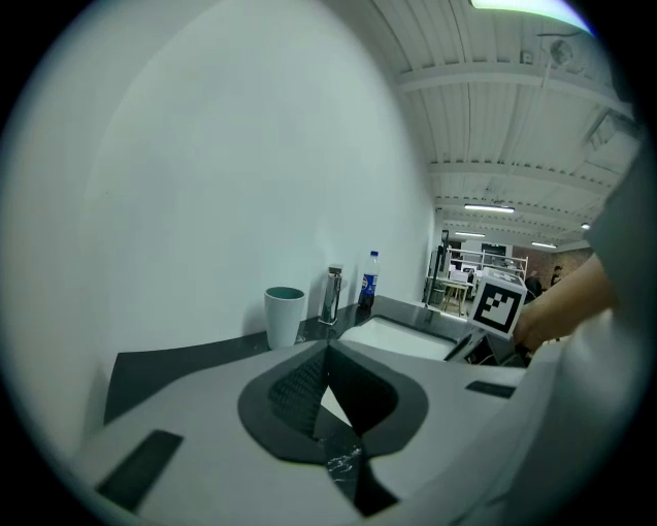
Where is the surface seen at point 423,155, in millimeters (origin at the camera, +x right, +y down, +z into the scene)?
(1635, -1867, 2121)

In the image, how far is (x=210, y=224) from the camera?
0.279 metres

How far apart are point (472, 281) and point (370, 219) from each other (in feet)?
17.720

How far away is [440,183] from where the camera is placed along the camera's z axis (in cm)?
325.1

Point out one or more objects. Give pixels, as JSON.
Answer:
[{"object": "dark grey stone countertop", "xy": [161, 367]}]

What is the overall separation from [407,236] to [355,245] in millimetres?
1042

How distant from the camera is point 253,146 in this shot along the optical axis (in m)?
0.307

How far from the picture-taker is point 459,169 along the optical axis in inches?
94.99

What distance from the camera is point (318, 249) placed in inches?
21.84

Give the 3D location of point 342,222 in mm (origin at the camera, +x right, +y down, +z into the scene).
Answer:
(61, -173, 644)

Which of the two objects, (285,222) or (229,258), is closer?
(229,258)

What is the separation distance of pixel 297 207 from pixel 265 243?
151mm

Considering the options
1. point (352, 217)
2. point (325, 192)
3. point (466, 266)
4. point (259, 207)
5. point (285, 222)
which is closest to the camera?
point (259, 207)

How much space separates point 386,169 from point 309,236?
82.0cm

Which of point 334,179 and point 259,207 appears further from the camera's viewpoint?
point 334,179

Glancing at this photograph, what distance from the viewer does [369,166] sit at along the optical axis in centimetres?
75.4

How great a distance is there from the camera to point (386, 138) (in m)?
0.891

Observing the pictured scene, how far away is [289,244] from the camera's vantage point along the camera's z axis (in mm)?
455
